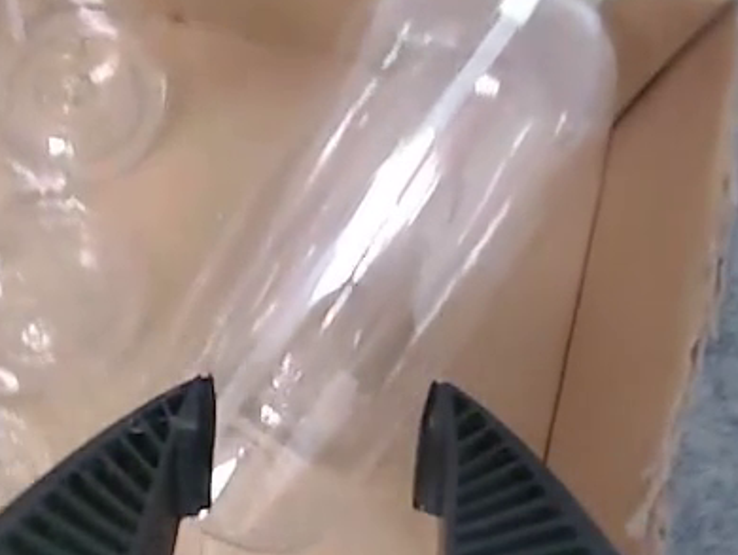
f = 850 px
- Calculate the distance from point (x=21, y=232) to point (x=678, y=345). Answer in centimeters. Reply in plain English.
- Looks like 13.5cm.
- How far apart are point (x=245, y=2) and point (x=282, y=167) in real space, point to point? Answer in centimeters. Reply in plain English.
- Roughly 3.6cm.
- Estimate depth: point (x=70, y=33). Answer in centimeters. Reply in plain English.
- The camera is 19.4cm from point (x=70, y=33).
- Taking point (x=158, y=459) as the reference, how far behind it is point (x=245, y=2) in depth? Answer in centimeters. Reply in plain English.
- by 7.1cm
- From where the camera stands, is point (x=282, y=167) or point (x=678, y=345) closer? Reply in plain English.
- Point (x=678, y=345).
